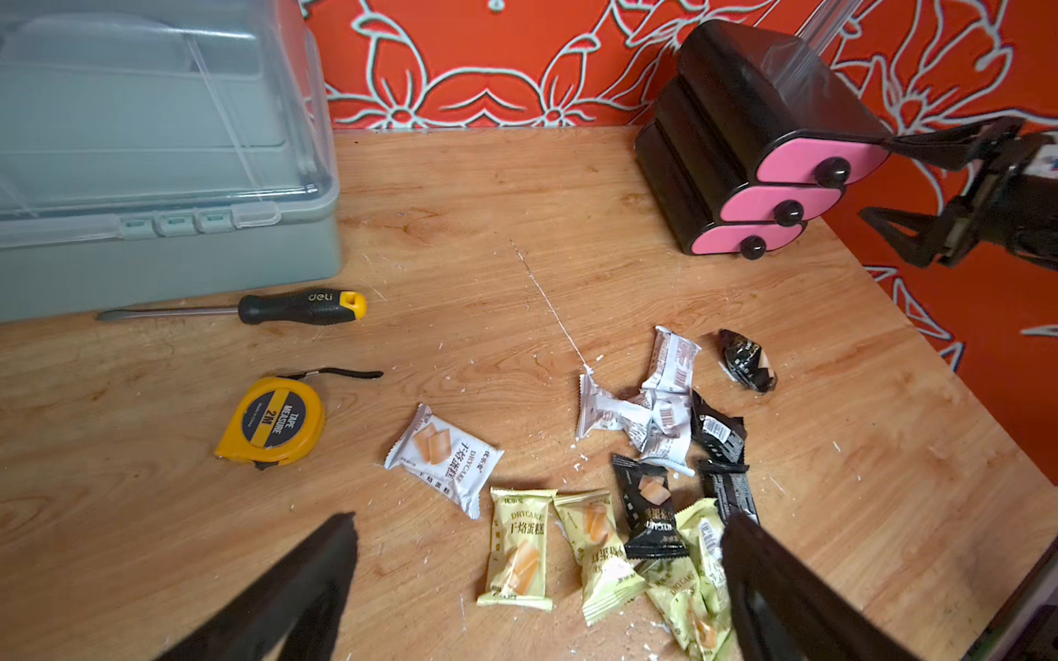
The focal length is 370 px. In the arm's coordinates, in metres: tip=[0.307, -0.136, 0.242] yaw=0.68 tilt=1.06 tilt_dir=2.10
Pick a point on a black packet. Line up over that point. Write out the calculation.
Black packet: pixel (744, 354)
Going straight down, the gripper lands at: (459, 559)
Error right in the image: about 0.297 m
Error up in the image: about 0.186 m
Image right, in the arm's axes = (cos(yaw), sin(yaw)) = (cos(0.68), sin(0.68)) = (0.778, 0.629)
Image up, in the arm's axes = (-sin(yaw), cos(yaw)) = (-0.629, 0.778)
Move = error right * image right + error up * image up = 0.297 * (0.778, 0.629) + 0.186 * (-0.629, 0.778) = (0.114, 0.332) m
New position = tip + move = (0.307, -0.136) + (0.114, 0.332) = (0.421, 0.196) m
Distance to move = sqrt(0.114^2 + 0.332^2) = 0.351 m
Lined up before the move (within 0.02 m)? 0.351 >= 0.02, so no
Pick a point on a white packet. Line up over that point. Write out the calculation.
White packet: pixel (438, 453)
Going straight down, the gripper lands at: (459, 559)
Error right in the image: about -0.025 m
Error up in the image: about 0.068 m
Image right, in the arm's axes = (cos(yaw), sin(yaw)) = (cos(0.68), sin(0.68)) = (0.778, 0.629)
Image up, in the arm's axes = (-sin(yaw), cos(yaw)) = (-0.629, 0.778)
Move = error right * image right + error up * image up = -0.025 * (0.778, 0.629) + 0.068 * (-0.629, 0.778) = (-0.062, 0.037) m
New position = tip + move = (0.307, -0.136) + (-0.062, 0.037) = (0.245, -0.099) m
Distance to move = sqrt((-0.062)^2 + 0.037^2) = 0.072 m
Lined up before the move (within 0.02 m)? 0.072 >= 0.02, so no
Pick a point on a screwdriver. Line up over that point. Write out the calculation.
Screwdriver: pixel (321, 306)
Going straight down, the gripper lands at: (459, 559)
Error right in the image: about -0.139 m
Error up in the image: about 0.176 m
Image right, in the arm's axes = (cos(yaw), sin(yaw)) = (cos(0.68), sin(0.68)) = (0.778, 0.629)
Image up, in the arm's axes = (-sin(yaw), cos(yaw)) = (-0.629, 0.778)
Move = error right * image right + error up * image up = -0.139 * (0.778, 0.629) + 0.176 * (-0.629, 0.778) = (-0.219, 0.049) m
New position = tip + move = (0.307, -0.136) + (-0.219, 0.049) = (0.088, -0.087) m
Distance to move = sqrt((-0.219)^2 + 0.049^2) = 0.224 m
Lined up before the move (within 0.02 m)? 0.224 >= 0.02, so no
